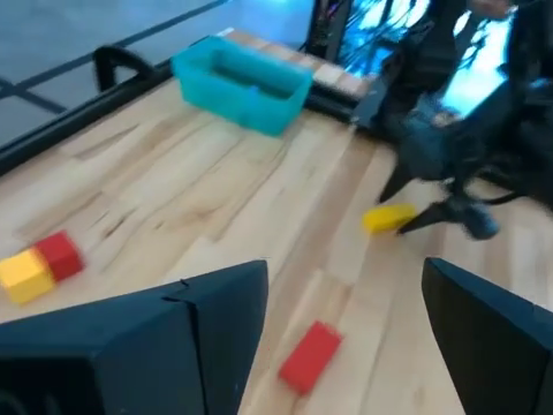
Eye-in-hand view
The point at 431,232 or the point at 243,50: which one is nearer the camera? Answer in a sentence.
Looking at the point at 431,232 and the point at 243,50, what sits nearer the lens is the point at 431,232.

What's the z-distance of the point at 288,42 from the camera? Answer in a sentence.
The point at 288,42 sits 291.0 cm from the camera.

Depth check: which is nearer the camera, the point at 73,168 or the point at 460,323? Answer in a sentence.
Comparing the point at 73,168 and the point at 460,323, the smaller distance from the camera belongs to the point at 460,323.

